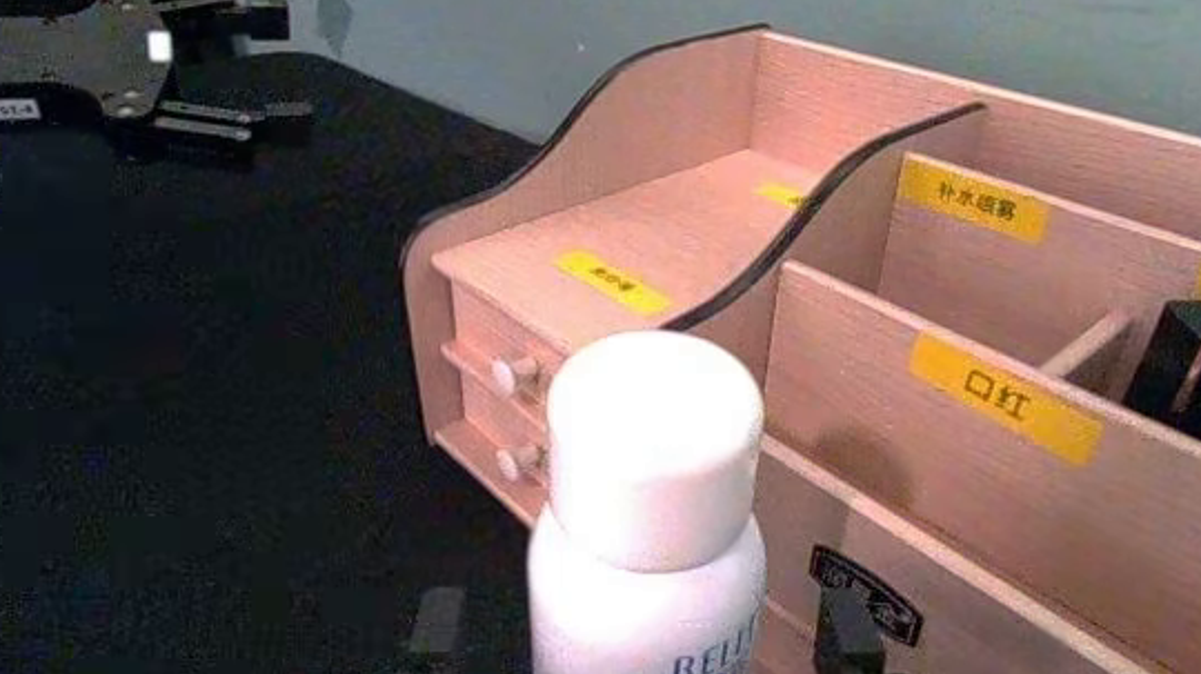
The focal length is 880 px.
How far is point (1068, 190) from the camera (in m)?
0.30
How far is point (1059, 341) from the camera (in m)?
0.27
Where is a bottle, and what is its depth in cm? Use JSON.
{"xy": [643, 550], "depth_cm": 13.9}
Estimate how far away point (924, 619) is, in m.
0.19
